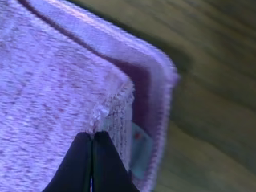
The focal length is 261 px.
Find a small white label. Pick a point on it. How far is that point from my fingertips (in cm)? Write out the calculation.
Where the fingertips would meet: at (90, 153), depth ≈ 9.5 cm
Small white label: at (137, 148), depth ≈ 13.2 cm
Ahead = object depth − fingertip depth = 13.2 − 9.5 = 3.7 cm
Right of the fingertips ≈ 2.4 cm
Down from the fingertips ≈ 1.1 cm
Distance = √(ahead² + right² + down²) = √(3.7² + 2.4² + 1.1²) = 4.5 cm
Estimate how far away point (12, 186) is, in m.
0.13
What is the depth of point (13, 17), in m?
0.14
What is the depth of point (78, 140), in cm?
8.4
